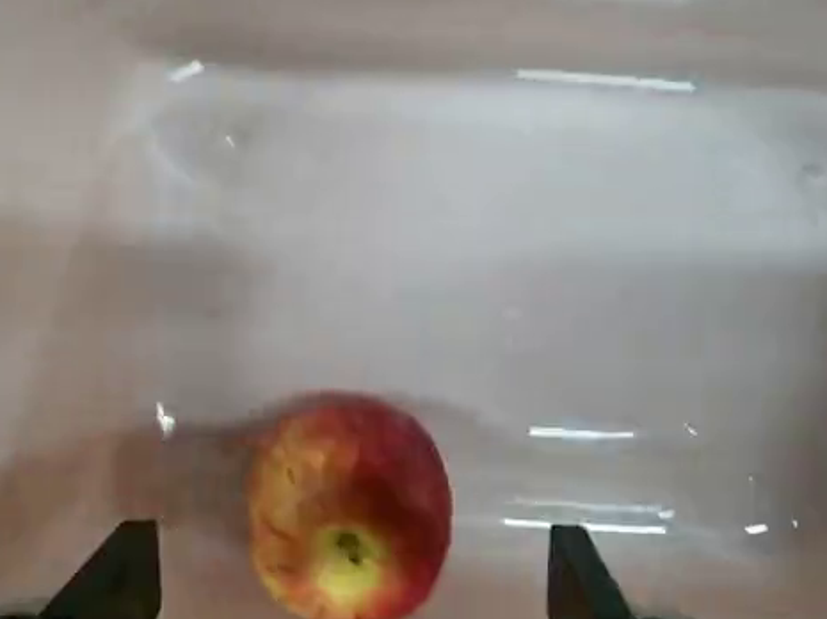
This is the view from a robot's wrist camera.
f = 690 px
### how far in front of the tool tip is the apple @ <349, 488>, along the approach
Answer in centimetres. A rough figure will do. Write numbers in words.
five centimetres

